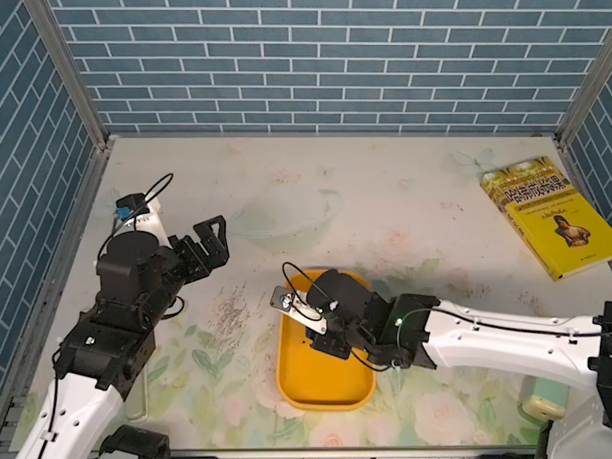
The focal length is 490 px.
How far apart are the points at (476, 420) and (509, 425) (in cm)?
5.5
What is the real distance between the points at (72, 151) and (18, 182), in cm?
22.6
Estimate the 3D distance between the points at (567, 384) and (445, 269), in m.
0.52
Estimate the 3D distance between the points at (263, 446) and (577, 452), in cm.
46.0
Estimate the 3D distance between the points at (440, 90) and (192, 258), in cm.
76.4
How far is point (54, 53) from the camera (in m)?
1.05
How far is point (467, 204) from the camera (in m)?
1.11
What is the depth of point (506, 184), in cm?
109.6
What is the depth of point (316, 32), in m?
1.04
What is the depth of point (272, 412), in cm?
82.2
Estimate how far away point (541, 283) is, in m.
1.00
